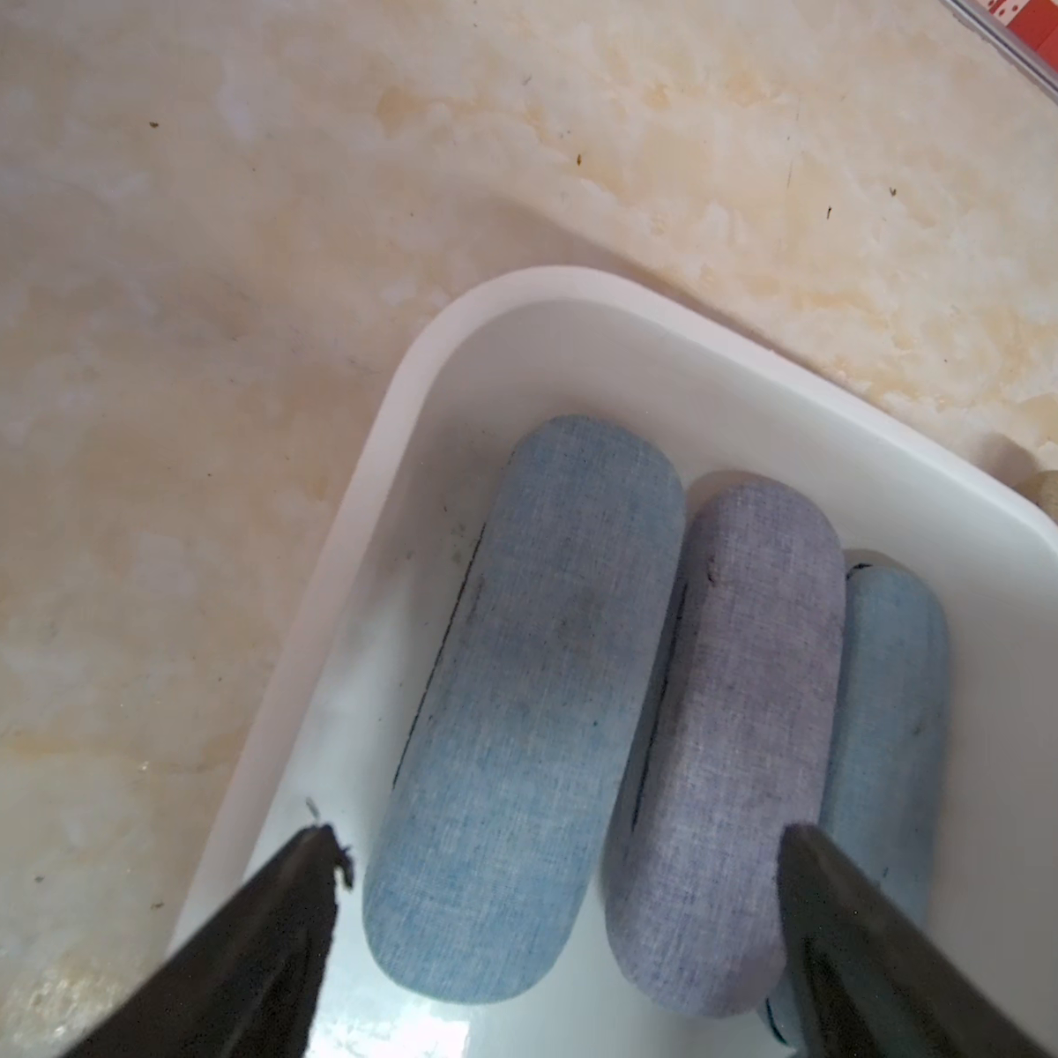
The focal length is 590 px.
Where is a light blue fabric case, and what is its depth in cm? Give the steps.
Pixel: (477, 875)
Edges: (428, 681), (629, 745)
Apparent span = sqrt((629 - 428)^2 + (745 - 681)^2) = 211 px
Physical span ≈ 6.0 cm
Distance from the camera = focal length * physical span / apparent span = 590 * 6.0 / 211 = 16.8 cm
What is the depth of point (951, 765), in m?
0.229
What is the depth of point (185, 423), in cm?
17.9
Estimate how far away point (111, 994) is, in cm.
15.6
